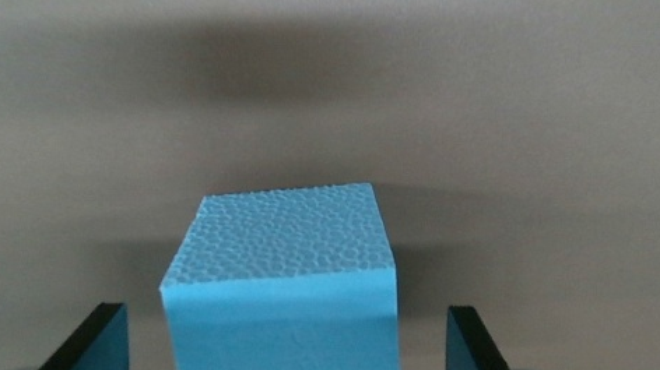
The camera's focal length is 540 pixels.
Viewed through the wrist-mounted camera, the blue block at x=284, y=316 is displaced vertically from the gripper's boresight by 14 millimetres up.
